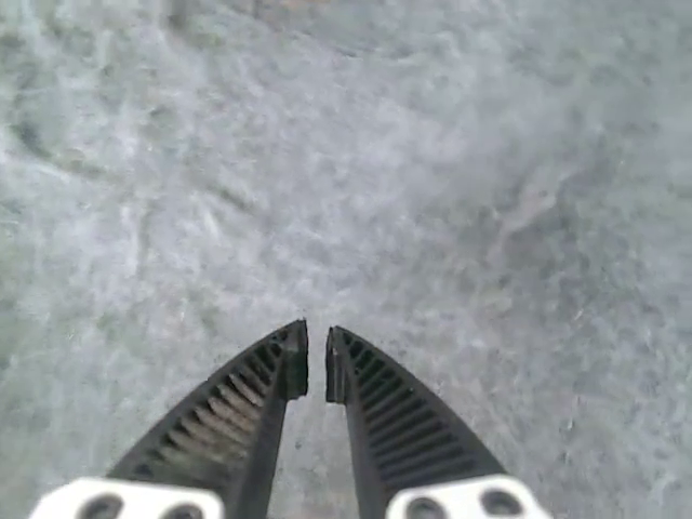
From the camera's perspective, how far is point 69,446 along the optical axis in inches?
8.46

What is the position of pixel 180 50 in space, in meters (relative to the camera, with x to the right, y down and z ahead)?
(-0.080, -0.096, 0.223)

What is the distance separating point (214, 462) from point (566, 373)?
182mm

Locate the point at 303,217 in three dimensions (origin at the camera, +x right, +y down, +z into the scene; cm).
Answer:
(-2.4, -1.9, 22.2)

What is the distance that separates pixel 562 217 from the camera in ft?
0.728

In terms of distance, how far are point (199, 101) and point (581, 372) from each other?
8.33 inches

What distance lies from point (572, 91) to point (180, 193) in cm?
18.5

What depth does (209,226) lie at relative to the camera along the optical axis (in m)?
0.221

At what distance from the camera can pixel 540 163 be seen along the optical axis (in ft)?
0.730

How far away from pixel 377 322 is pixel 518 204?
8.3 cm

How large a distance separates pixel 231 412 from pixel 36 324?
0.559 ft

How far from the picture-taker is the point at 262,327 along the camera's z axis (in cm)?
22.0

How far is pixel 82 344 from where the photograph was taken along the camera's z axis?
0.218 meters

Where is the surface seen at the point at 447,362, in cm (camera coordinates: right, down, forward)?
(4.1, 4.6, 21.9)

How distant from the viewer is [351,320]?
220 millimetres

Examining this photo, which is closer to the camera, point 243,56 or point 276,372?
point 276,372

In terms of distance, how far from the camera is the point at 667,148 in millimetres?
223

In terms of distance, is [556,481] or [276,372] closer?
[276,372]

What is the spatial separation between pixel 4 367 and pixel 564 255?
0.256 meters

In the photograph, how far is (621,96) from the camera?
22.3 cm
